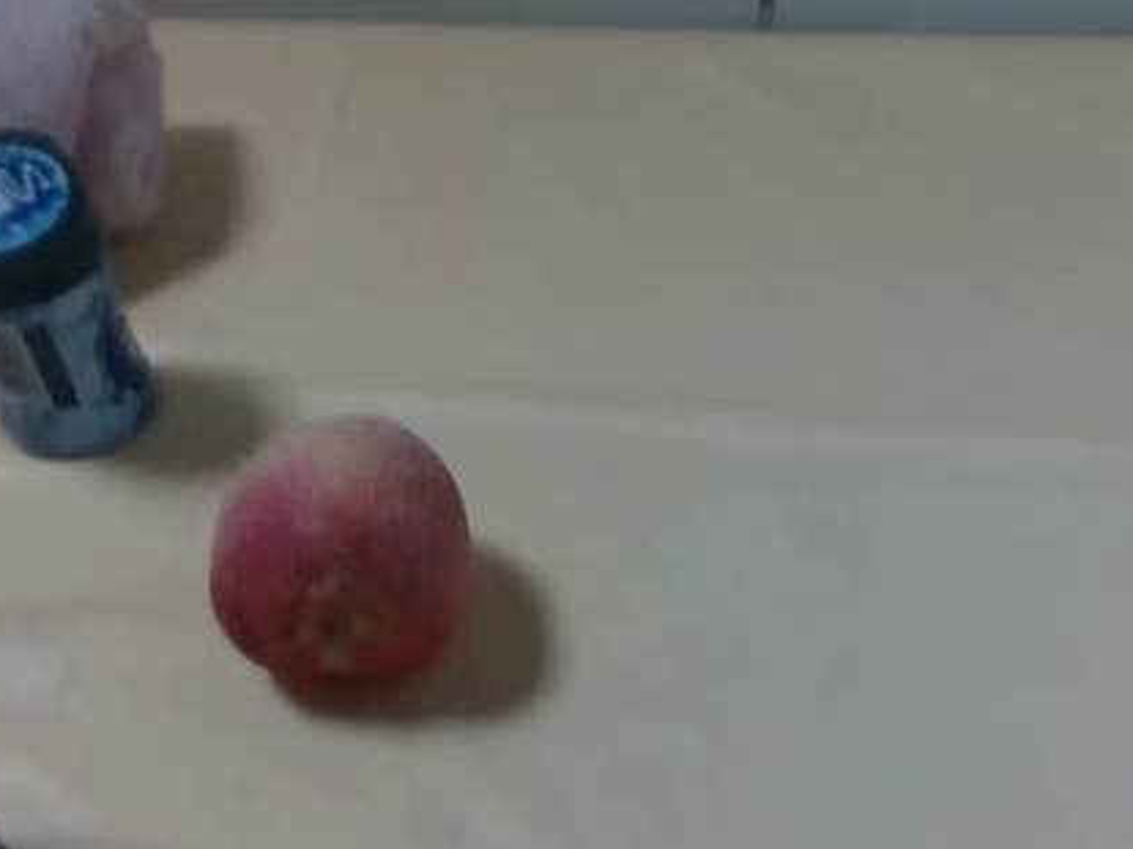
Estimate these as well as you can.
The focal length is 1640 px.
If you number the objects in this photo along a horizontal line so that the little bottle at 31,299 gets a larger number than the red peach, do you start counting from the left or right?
right

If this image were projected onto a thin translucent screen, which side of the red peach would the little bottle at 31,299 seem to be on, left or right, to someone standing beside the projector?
left

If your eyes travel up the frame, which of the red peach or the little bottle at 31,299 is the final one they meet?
the little bottle

